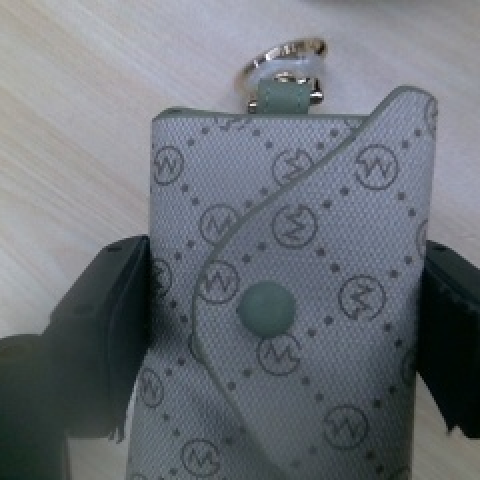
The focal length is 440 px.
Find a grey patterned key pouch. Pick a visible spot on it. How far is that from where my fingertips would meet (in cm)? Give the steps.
Where the fingertips would meet: pixel (265, 265), depth ≈ 11.2 cm
Grey patterned key pouch: pixel (275, 389), depth ≈ 7.2 cm
Forward = object depth − fingertip depth = 7.2 − 11.2 = -4.0 cm
Right of the fingertips ≈ -0.2 cm
Down from the fingertips ≈ 1.8 cm
Straight-line distance = √(forward² + right² + down²) = √((-4.0)² + (-0.2)² + 1.8²) = 4.4 cm
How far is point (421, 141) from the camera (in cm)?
7.2
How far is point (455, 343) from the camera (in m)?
0.07
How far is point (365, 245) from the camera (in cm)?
7.0
